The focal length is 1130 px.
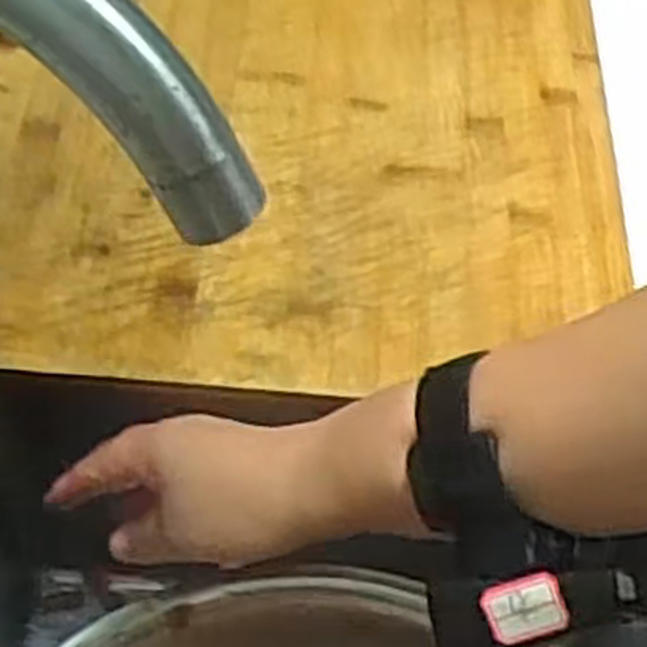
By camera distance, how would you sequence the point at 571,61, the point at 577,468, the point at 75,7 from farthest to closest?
the point at 571,61
the point at 577,468
the point at 75,7

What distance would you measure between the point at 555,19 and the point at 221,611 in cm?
39.8

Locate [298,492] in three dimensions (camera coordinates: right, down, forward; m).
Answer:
(-0.010, 0.064, 0.441)

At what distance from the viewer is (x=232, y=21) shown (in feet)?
2.192

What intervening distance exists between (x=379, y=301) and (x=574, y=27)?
24.9 centimetres

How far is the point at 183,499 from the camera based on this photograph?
1.523ft

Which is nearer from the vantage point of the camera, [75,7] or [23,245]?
[75,7]

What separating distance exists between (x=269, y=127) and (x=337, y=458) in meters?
0.248

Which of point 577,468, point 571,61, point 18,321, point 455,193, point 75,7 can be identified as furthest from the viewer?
point 571,61

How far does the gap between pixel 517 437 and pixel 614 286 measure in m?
0.193

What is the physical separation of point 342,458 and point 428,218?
19.2 centimetres

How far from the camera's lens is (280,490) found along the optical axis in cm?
44.5

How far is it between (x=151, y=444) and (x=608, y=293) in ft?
0.766

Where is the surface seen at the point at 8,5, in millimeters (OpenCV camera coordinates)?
(-65, -65, 227)

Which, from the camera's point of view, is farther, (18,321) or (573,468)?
(18,321)

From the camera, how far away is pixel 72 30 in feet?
0.758

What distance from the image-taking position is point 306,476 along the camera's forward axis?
0.440 m

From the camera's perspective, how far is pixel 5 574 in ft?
2.202

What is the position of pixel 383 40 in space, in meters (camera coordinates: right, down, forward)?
(0.037, -0.172, 0.675)

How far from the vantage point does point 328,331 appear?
53.8 cm

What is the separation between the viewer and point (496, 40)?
2.216 feet

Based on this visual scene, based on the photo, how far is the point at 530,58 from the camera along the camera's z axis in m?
0.665

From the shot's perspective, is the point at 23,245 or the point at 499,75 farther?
the point at 499,75
